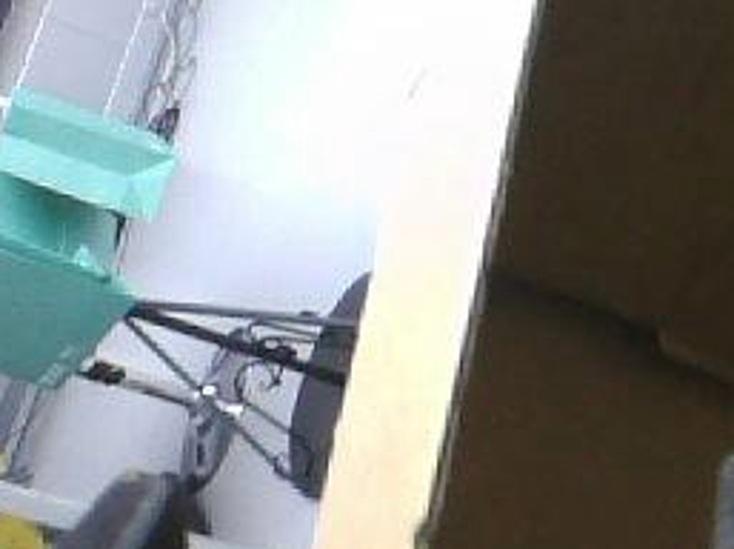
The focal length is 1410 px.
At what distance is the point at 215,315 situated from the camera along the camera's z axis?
323.0 cm

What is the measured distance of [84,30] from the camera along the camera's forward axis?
222.54 inches

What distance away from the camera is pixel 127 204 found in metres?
2.92

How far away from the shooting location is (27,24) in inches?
223.09

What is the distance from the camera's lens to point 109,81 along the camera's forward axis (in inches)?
223.86

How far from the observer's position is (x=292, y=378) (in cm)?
331.5

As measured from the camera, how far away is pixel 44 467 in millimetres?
5096

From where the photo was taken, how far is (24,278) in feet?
9.28

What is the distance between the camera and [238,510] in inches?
136.26
